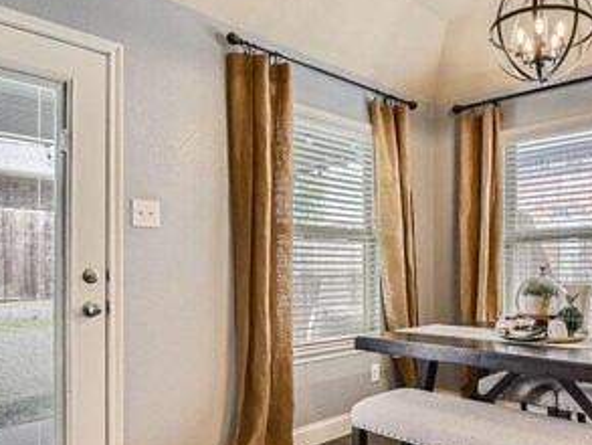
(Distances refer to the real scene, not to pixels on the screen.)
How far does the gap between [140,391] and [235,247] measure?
85 centimetres

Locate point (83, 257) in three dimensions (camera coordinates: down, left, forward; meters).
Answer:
(0.18, 0.88, 2.52)

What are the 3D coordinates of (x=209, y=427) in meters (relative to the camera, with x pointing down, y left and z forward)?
(1.09, 0.43, 2.78)

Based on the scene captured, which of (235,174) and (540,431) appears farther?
(235,174)

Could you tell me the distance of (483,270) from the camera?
11.6 feet

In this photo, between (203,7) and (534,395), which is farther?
(203,7)

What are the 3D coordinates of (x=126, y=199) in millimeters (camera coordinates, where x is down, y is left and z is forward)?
(-86, 741, 2656)

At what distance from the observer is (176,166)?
281 cm

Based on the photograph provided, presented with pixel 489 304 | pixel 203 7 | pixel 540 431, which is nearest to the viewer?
pixel 540 431

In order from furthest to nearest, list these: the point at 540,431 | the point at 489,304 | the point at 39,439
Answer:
the point at 489,304, the point at 39,439, the point at 540,431

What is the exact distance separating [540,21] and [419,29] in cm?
171

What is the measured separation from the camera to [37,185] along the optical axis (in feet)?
8.12

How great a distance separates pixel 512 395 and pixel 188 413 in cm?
167

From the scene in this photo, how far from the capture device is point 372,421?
229 cm

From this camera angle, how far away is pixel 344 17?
3294 mm

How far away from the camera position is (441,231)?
406 centimetres

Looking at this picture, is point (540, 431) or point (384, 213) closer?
point (540, 431)

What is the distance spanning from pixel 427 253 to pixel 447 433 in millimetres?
2212

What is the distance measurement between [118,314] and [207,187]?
2.53ft

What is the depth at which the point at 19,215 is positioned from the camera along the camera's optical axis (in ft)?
7.96

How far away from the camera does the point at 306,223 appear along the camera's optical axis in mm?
3376

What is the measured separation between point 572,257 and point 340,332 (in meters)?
1.68

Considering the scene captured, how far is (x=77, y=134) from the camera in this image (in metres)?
2.55
